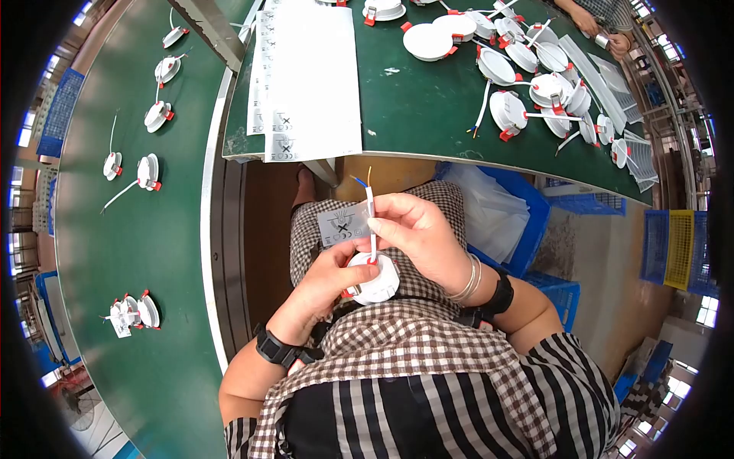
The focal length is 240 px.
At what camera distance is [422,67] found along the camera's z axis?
0.292m

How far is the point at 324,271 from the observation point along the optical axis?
0.894 feet

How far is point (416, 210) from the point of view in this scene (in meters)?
0.231

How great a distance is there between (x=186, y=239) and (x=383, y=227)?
13.30 inches

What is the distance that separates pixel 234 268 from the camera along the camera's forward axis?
1.316 ft

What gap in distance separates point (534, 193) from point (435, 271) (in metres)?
1.100

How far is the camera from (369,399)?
148 mm

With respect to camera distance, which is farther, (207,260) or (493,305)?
(207,260)

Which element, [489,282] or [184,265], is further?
[184,265]

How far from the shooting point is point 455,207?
0.558m

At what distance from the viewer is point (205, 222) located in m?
0.314

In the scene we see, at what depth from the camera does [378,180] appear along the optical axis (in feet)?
3.572

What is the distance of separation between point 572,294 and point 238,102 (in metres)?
1.389

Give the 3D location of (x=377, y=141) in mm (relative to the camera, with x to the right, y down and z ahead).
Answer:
(13, -116, 295)

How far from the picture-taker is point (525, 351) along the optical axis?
212 millimetres

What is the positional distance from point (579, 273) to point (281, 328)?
74.95 inches

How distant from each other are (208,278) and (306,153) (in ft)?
0.852

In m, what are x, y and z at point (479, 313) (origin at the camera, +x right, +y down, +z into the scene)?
(0.137, 0.104, 0.251)

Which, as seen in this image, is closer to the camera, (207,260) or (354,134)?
(354,134)

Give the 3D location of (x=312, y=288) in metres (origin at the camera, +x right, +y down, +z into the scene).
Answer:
(-0.063, 0.069, 0.261)

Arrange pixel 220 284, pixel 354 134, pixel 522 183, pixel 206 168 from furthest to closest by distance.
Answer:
pixel 522 183
pixel 220 284
pixel 206 168
pixel 354 134

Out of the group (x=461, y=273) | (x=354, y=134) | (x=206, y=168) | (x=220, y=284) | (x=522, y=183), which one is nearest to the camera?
(x=461, y=273)

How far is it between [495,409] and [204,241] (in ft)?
1.416
